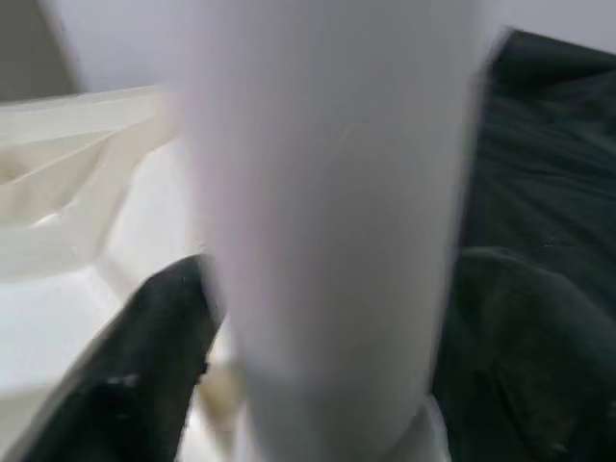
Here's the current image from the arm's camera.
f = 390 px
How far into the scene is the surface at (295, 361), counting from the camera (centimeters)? 6.1 centimeters
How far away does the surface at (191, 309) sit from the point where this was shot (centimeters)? 7.1 centimeters
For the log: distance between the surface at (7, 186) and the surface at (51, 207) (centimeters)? 3.9 centimeters
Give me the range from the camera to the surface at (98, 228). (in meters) 0.253 meters
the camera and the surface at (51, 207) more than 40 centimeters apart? no
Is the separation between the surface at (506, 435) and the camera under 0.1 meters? yes
